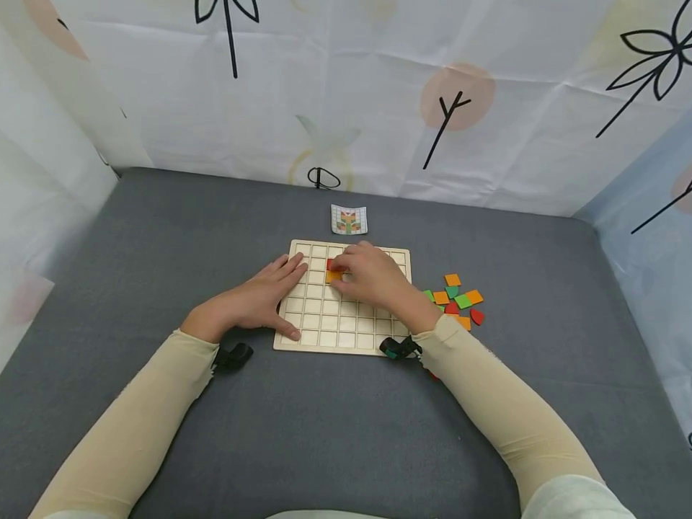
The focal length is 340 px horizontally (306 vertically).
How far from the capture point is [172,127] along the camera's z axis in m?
0.57

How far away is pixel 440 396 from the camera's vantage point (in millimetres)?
497

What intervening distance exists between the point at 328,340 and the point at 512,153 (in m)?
0.50

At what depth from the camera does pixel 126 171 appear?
27.21 inches

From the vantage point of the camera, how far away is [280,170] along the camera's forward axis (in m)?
0.68

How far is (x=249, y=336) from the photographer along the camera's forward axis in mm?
517

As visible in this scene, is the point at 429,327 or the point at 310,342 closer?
the point at 429,327

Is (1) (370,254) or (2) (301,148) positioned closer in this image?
(1) (370,254)

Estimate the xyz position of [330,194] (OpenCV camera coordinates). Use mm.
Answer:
(-33, -152, 713)

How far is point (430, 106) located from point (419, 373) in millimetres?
469

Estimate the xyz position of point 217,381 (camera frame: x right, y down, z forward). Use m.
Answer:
(-0.181, 0.191, 0.483)

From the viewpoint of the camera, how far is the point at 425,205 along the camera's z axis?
711 mm

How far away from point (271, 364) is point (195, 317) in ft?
0.46

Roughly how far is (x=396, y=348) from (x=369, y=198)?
0.36 metres

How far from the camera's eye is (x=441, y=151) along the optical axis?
0.62 m

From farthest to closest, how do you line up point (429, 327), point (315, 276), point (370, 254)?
point (315, 276), point (370, 254), point (429, 327)

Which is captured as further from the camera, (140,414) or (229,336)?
(229,336)

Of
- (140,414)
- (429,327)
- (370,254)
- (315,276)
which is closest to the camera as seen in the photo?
(140,414)

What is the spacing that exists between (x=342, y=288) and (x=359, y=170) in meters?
0.27

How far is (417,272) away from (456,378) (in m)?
0.24

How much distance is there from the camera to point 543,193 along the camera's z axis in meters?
0.68

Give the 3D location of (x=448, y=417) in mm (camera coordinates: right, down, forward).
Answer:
(149, 254, 486)

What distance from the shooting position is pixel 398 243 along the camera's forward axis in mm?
652
